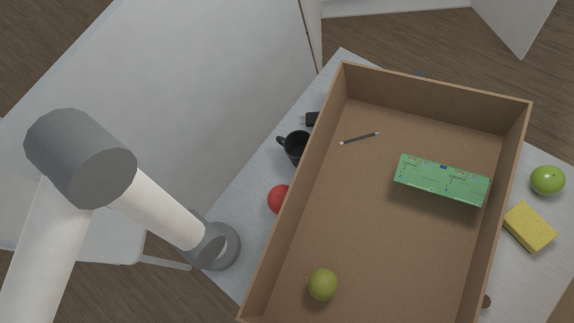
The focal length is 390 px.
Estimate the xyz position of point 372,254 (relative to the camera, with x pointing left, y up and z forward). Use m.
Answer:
(-0.196, -0.214, 0.894)

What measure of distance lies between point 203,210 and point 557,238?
0.976 meters

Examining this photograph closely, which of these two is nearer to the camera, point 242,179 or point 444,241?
point 444,241

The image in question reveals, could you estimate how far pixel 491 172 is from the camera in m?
0.900

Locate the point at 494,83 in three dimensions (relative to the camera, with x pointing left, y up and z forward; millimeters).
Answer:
(-972, 365, 1830)

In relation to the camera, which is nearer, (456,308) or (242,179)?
(456,308)

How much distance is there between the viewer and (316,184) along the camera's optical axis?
980 millimetres

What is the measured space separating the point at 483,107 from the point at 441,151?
0.146 m

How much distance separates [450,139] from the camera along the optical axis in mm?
946

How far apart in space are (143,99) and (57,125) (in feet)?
1.242

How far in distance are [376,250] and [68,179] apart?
0.669m

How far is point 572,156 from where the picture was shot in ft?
5.408

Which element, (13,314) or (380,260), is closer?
(13,314)

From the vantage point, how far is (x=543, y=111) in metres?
1.738

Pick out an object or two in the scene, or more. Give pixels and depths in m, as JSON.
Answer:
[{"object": "box", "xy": [442, 179], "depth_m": 0.824}, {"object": "sponge", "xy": [528, 227], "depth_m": 0.813}, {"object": "pen", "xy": [359, 138], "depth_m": 0.990}, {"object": "charger", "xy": [310, 118], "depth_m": 1.030}]

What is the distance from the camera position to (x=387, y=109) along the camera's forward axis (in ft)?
3.308

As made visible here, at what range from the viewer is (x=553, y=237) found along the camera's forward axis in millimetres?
796

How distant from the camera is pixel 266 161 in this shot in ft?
3.399
